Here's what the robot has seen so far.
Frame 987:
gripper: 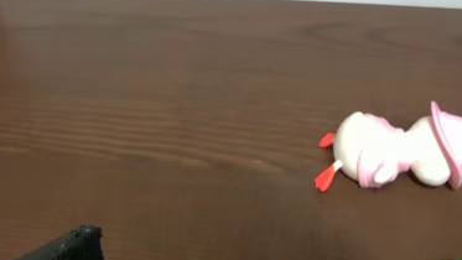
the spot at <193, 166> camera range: 13.4 inches
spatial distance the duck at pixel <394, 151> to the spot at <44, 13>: 20.8 inches
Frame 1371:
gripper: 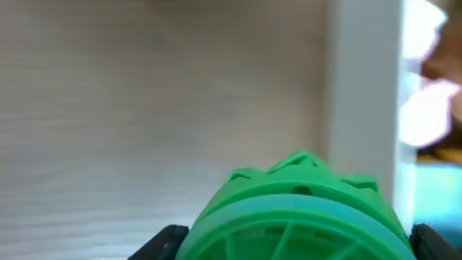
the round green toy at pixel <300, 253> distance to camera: 2.9 inches
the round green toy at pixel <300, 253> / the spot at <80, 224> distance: 8.1 inches
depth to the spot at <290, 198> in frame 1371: 3.0 inches
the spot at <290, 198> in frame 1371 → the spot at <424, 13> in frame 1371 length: 7.7 inches
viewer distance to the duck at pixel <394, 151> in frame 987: 11.3 inches
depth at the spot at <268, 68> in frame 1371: 10.6 inches
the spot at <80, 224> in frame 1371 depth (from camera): 9.9 inches
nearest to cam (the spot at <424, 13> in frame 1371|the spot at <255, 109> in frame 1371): The spot at <424, 13> in frame 1371
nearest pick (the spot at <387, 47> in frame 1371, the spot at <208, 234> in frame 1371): The spot at <208, 234> in frame 1371
